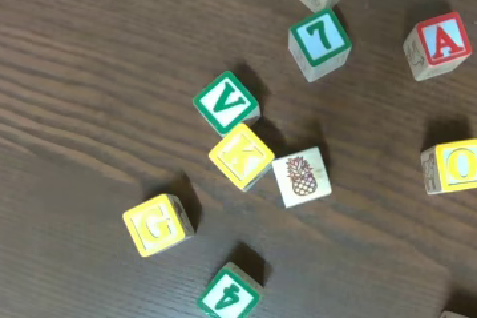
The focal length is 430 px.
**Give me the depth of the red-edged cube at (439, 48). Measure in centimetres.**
Around 26.9 cm.

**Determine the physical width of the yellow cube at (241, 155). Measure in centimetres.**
Around 3.3 cm.

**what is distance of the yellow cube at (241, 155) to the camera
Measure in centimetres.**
Around 26.5 cm.

